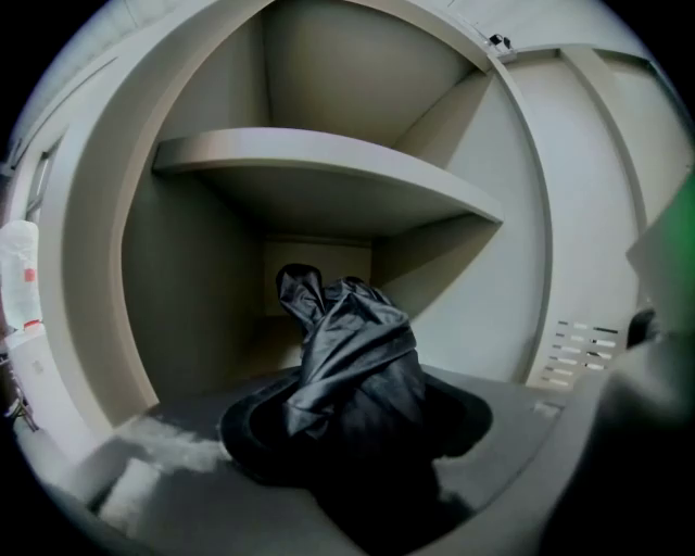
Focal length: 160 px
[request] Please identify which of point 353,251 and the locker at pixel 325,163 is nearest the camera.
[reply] The locker at pixel 325,163.
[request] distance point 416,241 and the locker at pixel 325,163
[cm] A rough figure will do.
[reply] 24 cm.
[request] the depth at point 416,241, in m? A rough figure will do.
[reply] 0.28 m.
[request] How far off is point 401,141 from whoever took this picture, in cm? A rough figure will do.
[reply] 31 cm.
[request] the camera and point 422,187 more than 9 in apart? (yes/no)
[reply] No.
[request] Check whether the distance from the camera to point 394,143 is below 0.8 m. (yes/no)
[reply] Yes.
